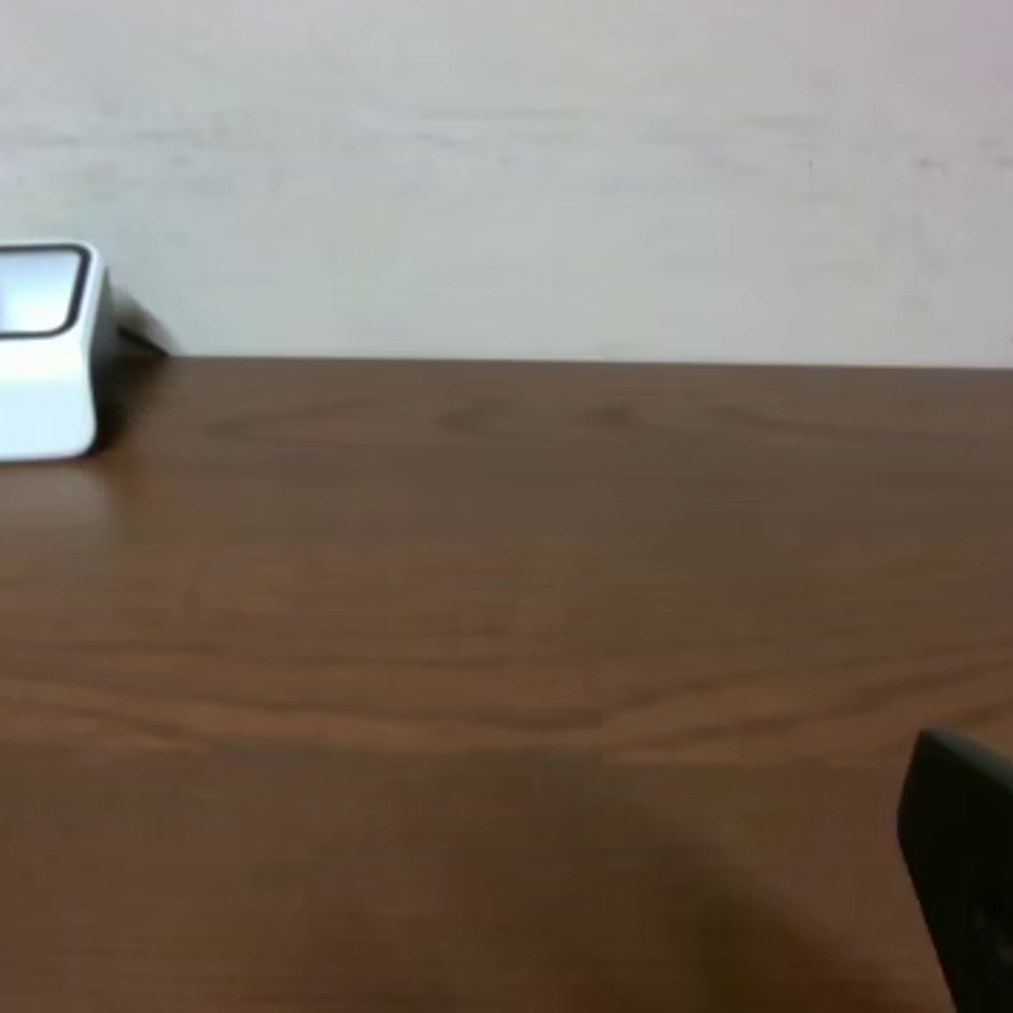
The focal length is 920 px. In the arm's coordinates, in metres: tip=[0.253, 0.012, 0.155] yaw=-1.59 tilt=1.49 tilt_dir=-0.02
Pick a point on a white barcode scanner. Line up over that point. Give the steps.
White barcode scanner: at (21, 338)
Going straight down, the gripper lands: below the picture
Offset right in the picture ≈ -0.207 m
Offset up in the picture ≈ 0.385 m
Picture right, in the arm's axes = (cos(yaw), sin(yaw)) = (cos(-1.59), sin(-1.59)) = (-0.019, -1.000)
Picture up, in the arm's axes = (-sin(yaw), cos(yaw)) = (1.000, -0.019)
Move = offset right · picture right + offset up · picture up = -0.207 · (-0.019, -1.000) + 0.385 · (1.000, -0.019) = (0.389, 0.200) m
New position = tip + move = (0.253, 0.012) + (0.389, 0.200) = (0.642, 0.212) m
Distance to move = √(0.389² + 0.200²) = 0.437 m
Lined up to begin with (within 0.02 m)? 0.437 ≥ 0.02, so no
